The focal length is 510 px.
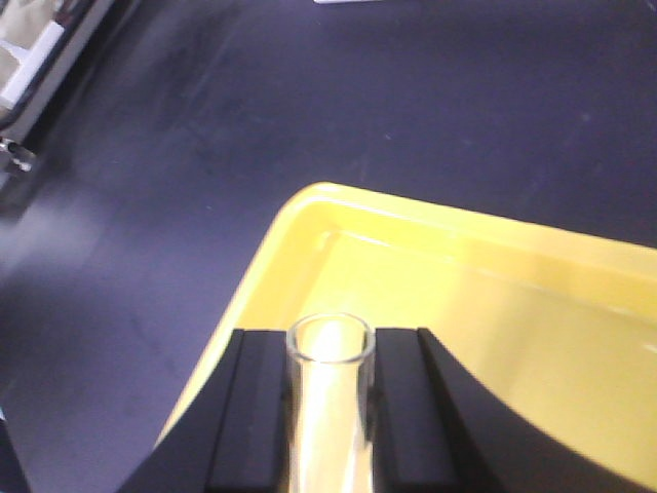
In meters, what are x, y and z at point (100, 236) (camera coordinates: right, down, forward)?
(-0.270, 0.007, 0.606)

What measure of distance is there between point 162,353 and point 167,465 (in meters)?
0.391

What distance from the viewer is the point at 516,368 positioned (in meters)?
0.257

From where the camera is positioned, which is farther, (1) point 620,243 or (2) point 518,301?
(2) point 518,301

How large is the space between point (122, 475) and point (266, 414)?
385 millimetres

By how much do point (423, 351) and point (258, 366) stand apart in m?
0.034

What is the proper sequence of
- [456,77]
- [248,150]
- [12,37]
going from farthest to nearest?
[12,37] → [248,150] → [456,77]

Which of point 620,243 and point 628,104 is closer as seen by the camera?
point 620,243

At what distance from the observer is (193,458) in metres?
0.073

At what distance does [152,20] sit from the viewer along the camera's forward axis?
32.63 inches

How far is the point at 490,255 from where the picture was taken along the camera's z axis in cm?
27.3

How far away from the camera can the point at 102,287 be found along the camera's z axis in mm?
551

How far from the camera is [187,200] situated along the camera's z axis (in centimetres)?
52.3

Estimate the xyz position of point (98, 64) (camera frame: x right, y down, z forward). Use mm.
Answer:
(-402, -293, 897)

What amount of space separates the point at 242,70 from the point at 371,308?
0.359 meters

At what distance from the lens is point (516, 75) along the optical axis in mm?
339

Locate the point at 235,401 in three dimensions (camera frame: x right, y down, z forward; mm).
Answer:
(-16, 30, 89)

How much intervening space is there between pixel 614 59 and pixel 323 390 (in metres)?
0.293

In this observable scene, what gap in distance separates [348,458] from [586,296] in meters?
0.183

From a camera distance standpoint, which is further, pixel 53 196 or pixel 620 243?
pixel 53 196

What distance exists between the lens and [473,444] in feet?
0.233

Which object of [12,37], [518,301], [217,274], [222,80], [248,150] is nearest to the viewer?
[518,301]

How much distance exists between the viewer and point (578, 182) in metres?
0.280
